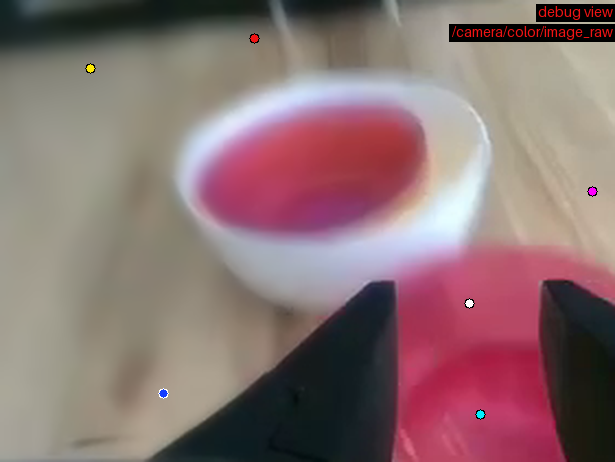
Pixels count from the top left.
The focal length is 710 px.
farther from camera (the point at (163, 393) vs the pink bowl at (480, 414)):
The point at (163, 393)
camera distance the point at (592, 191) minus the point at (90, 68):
-0.259 m
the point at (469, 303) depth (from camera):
0.311 m
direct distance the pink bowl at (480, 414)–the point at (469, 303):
0.049 m
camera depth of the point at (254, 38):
0.660 m
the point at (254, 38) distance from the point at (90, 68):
0.146 m
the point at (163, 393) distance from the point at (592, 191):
0.255 m
